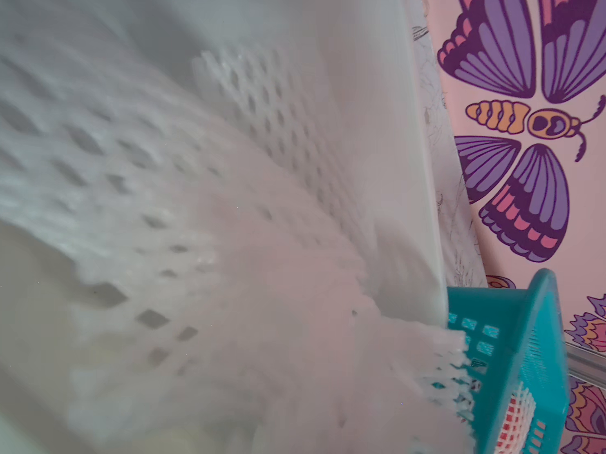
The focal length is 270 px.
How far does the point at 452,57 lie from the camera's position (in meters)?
0.263

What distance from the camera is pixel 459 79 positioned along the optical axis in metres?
0.272

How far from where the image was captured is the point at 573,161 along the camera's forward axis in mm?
260

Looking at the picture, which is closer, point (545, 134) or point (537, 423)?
point (545, 134)

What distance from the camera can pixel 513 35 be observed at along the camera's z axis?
22.4cm

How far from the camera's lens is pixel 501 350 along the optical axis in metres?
0.150

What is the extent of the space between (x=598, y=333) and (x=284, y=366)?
1.796 ft

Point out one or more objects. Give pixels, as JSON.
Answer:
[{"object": "white foam mesh net", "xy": [220, 239]}]

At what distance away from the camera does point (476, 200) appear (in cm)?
35.9

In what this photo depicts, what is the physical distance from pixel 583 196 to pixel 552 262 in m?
0.111

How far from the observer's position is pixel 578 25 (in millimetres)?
198

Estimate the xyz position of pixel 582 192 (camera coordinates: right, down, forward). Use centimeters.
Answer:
(28.4, -3.3, 27.3)

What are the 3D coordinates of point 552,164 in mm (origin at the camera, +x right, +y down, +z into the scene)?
(252, -59, 272)

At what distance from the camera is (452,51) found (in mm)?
259

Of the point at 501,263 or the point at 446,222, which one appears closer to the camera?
the point at 446,222

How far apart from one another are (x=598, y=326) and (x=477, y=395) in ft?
1.311

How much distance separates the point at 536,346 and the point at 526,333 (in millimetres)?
147
